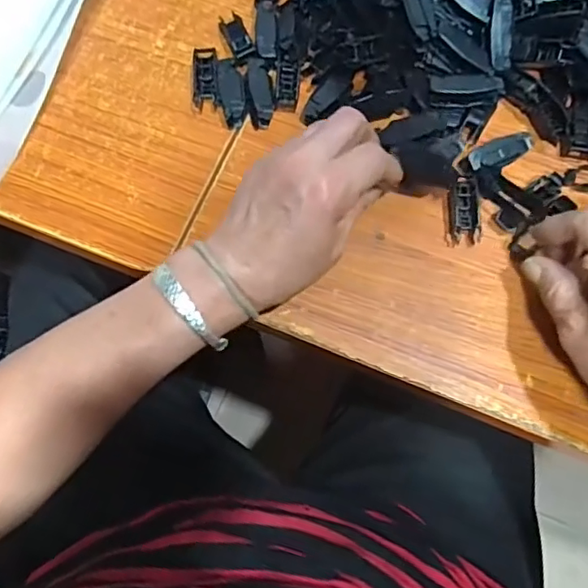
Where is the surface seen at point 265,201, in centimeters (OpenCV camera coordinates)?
(-1.6, -5.2, 31.9)

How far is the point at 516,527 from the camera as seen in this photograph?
17.31 inches

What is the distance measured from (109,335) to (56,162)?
162 mm

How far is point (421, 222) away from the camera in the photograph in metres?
0.392

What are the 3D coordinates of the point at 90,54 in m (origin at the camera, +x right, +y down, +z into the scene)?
(-0.154, -0.182, 0.429)

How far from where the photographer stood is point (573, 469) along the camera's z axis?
83.4cm

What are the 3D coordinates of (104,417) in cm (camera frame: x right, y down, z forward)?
(-10.8, 7.0, 32.4)

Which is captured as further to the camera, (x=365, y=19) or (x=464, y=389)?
(x=365, y=19)

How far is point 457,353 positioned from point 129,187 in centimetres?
25.1

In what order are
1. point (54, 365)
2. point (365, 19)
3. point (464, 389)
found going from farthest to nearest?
1. point (365, 19)
2. point (464, 389)
3. point (54, 365)

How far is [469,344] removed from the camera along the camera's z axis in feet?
1.195

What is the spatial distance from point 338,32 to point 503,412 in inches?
11.01

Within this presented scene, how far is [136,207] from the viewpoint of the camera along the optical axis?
1.295 feet

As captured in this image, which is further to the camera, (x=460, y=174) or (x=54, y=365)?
(x=460, y=174)

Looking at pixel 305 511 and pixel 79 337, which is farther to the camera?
pixel 305 511

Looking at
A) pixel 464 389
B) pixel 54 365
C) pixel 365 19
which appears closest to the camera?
pixel 54 365

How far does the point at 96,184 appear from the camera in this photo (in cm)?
39.9

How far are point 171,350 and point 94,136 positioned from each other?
188mm

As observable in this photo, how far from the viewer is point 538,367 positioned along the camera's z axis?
0.362 meters

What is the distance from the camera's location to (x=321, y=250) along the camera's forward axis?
32.6cm

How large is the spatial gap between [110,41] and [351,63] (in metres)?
0.188

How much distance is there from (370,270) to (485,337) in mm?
85

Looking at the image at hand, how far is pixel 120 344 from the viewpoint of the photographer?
314 millimetres
